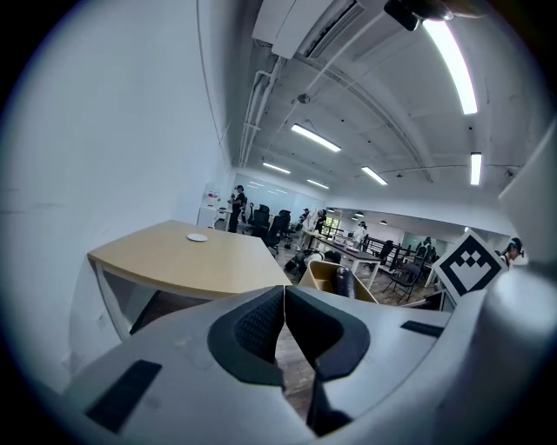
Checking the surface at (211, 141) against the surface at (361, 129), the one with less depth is the surface at (211, 141).
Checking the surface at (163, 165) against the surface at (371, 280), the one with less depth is the surface at (163, 165).
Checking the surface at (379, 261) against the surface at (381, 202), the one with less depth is the surface at (379, 261).
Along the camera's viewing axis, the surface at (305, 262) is 2.10 meters out.
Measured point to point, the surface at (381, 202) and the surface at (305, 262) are 4.37 meters apart.
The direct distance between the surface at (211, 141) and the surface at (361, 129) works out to 3.21 meters.
